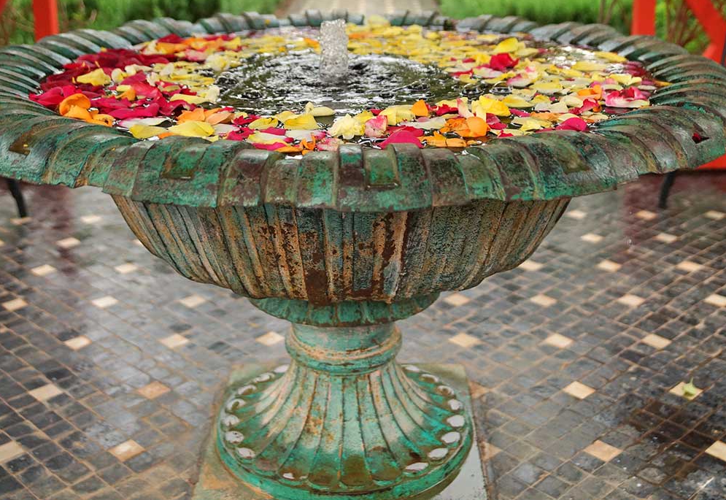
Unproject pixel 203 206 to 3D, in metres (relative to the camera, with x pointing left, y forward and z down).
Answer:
(0.33, 1.90, -0.09)

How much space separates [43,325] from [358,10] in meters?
8.58

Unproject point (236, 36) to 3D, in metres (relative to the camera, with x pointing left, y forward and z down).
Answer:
(0.48, 3.43, -0.80)

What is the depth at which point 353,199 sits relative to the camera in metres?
1.75

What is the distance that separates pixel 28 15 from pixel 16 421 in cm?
509

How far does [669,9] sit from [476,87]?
386 cm

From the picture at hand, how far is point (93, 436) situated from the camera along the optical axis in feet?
9.92

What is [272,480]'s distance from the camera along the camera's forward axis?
272 centimetres

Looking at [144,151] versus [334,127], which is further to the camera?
[334,127]

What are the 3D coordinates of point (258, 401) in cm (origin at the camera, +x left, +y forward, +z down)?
(35, 307, 51)

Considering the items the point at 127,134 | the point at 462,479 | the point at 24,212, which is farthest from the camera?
the point at 24,212

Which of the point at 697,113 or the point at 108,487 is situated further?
the point at 108,487

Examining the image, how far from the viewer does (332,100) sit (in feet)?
8.42

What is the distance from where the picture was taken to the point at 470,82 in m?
2.77

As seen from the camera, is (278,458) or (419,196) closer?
(419,196)

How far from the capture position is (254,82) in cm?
278

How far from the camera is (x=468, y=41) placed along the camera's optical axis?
11.0ft

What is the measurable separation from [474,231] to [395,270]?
0.21m

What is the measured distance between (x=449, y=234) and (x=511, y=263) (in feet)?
1.25

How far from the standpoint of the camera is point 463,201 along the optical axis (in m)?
1.79

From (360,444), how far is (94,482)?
0.83 metres

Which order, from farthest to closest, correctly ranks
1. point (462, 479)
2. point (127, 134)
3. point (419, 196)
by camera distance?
point (462, 479), point (127, 134), point (419, 196)

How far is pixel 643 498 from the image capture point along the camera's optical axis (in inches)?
108
